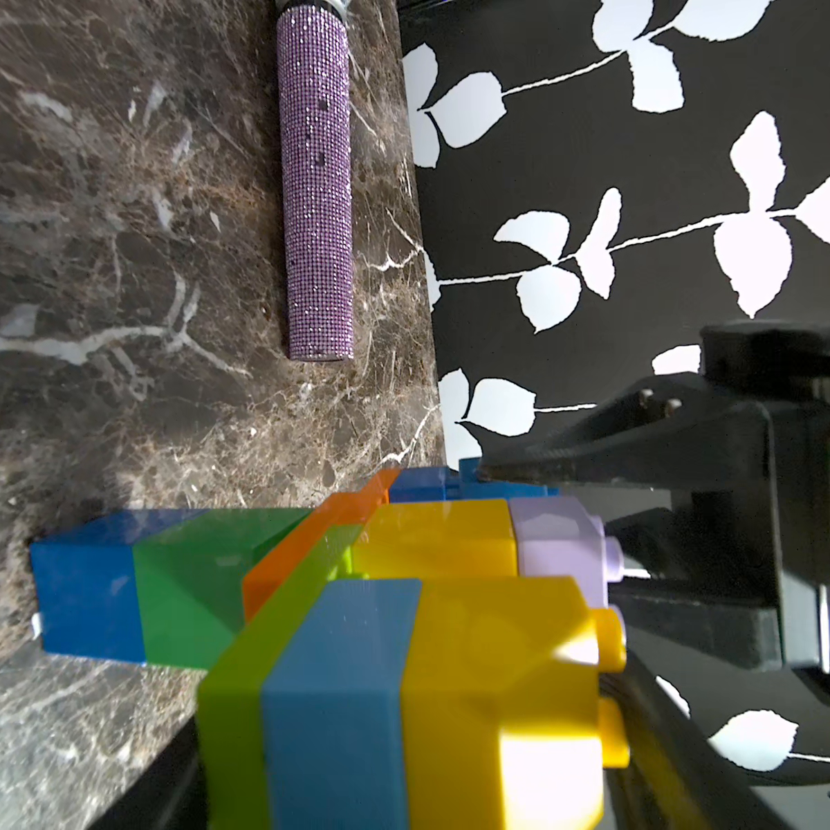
If you want to line up with the glittery purple cylinder seen at (310,30), is it a left or a right move? left
Up or down, going by the wrist camera, to point the end effector at the yellow block seen at (425,540)? up
Tell me whether the orange crossbar seen at (347,508) is left or right of the end effector. left
